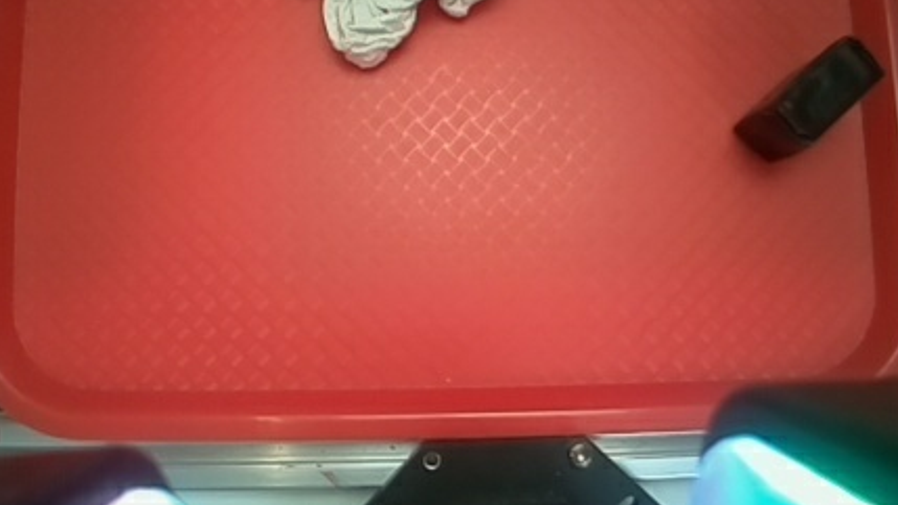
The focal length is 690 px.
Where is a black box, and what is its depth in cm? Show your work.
Position in the image: (811, 97)
Opposite edges: (753, 152), (869, 53)
Span in pixels = √((869 - 753)² + (152 - 53)²) = 153 px
True span ≈ 5.7 cm
Distance from the camera = focal length × true span / span in pixels = 690 × 5.7 / 153 = 25.7 cm
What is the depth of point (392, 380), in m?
0.284
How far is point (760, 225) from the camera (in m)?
0.296
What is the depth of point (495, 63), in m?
0.296
